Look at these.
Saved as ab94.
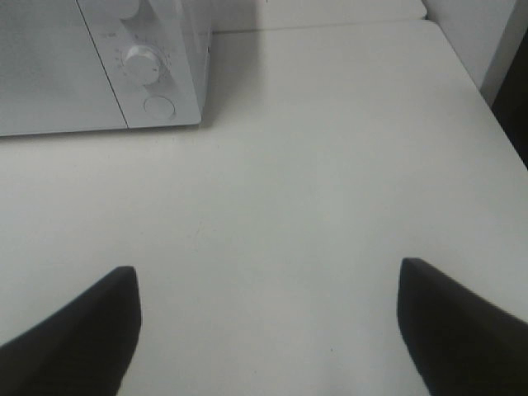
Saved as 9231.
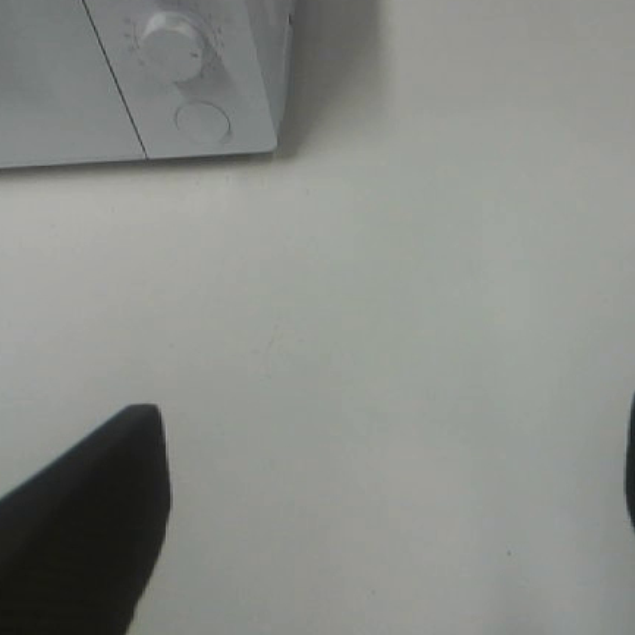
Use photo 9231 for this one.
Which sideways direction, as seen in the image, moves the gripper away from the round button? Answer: right
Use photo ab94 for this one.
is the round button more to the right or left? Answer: left
